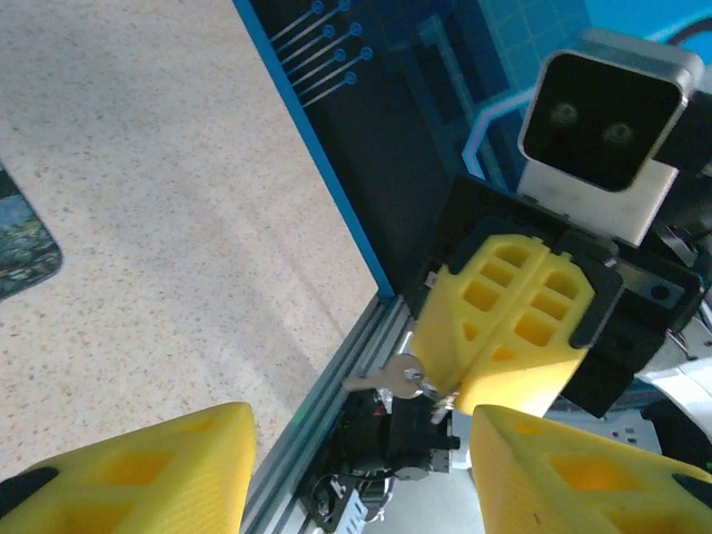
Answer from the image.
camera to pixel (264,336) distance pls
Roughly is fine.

Approx. 48cm.

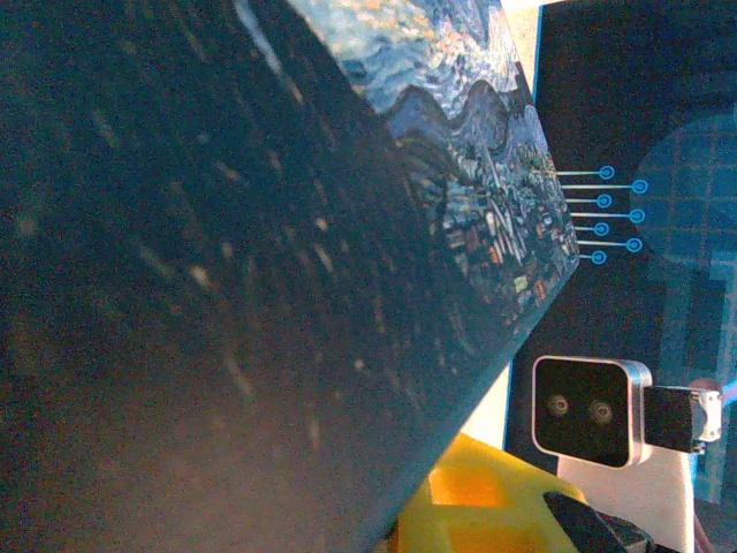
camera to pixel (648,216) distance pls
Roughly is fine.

Approx. 56cm.

